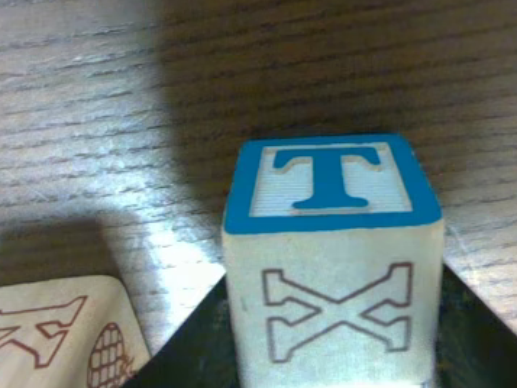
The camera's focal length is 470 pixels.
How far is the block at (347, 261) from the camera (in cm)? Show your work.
Physical size: about 3.0 cm
Opposite edges: (226, 263), (441, 261)
Size in the image = sqrt((441 - 226)^2 + (263 - 261)^2) = 215 px
Distance = focal length * physical size / size in the image = 470 * 3.0 / 215 = 6.6 cm
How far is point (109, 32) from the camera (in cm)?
8.0
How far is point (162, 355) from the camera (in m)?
0.062
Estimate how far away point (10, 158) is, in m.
0.087
